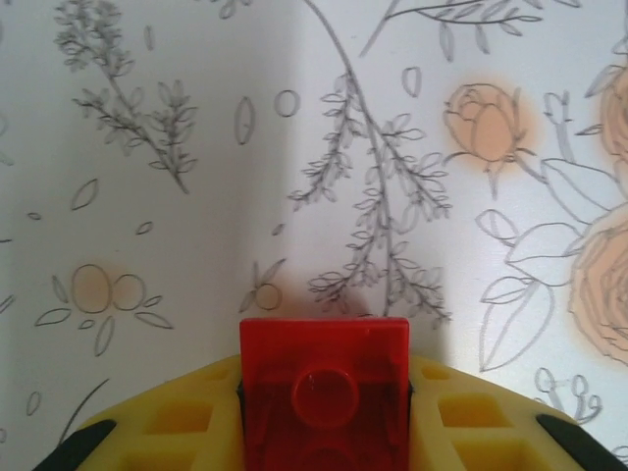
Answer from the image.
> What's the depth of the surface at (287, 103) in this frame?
Maybe 9.3 cm.
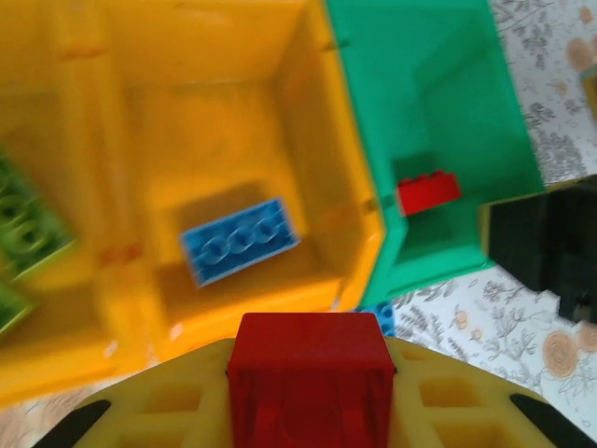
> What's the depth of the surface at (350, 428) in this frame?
Maybe 7.4 cm.
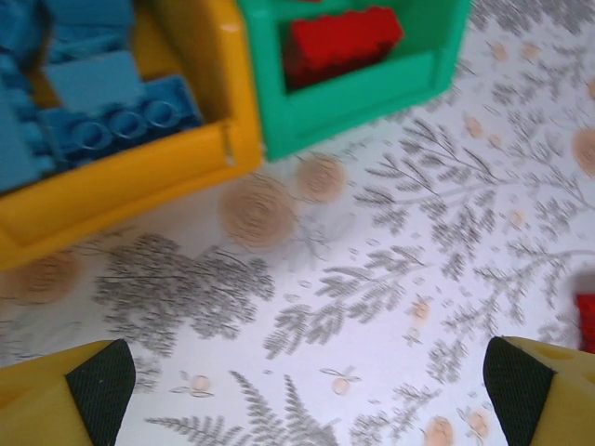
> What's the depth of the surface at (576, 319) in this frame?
Maybe 24.1 cm.
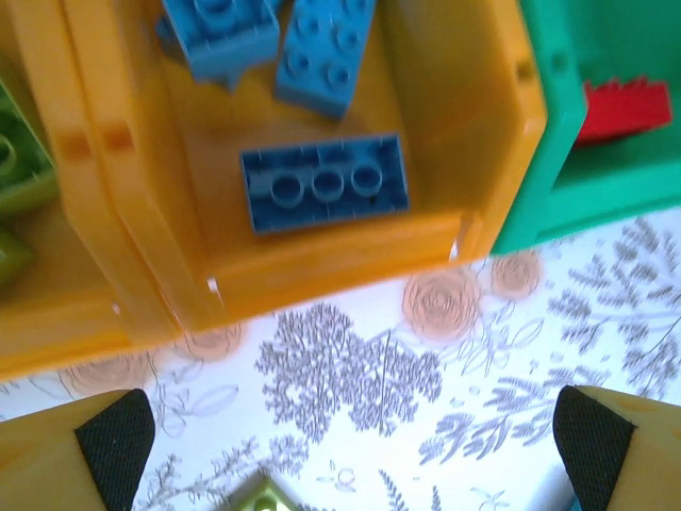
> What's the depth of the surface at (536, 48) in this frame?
Maybe 12.1 cm.
